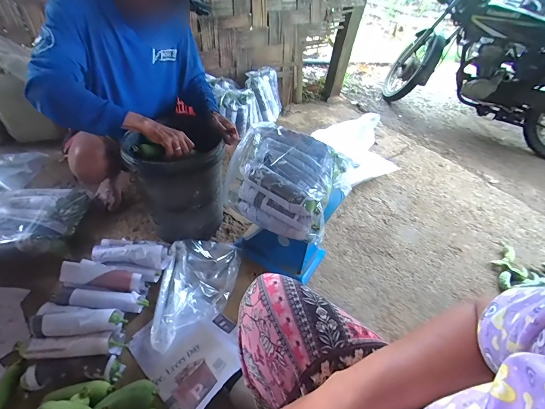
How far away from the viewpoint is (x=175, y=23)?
0.961 m

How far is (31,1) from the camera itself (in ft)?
4.620

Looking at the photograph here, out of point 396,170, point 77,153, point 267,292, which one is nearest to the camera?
point 267,292

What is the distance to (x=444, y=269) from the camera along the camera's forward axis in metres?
1.077

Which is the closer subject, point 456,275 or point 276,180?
point 276,180

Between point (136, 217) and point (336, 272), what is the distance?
0.806 metres

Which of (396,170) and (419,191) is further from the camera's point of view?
(396,170)

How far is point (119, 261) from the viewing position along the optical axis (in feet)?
2.820

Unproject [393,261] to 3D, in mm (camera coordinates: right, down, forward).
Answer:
(448, 213, 1090)

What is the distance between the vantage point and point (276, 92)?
1.951 meters

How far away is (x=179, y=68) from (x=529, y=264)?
1520 mm

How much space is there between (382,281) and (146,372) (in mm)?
762

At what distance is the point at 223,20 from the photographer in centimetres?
163.7

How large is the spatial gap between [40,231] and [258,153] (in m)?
0.781

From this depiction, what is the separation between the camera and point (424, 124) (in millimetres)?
2444

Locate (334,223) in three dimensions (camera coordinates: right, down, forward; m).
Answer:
(0.258, 0.077, 1.227)

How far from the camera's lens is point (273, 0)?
5.576 ft

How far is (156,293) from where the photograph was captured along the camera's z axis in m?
0.884

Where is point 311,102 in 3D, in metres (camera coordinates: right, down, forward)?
(0.324, -0.849, 2.441)

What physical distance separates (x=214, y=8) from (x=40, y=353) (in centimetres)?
169.3

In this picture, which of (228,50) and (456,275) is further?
(228,50)

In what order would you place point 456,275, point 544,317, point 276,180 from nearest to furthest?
point 544,317
point 276,180
point 456,275

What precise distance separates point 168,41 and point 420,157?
1480 millimetres
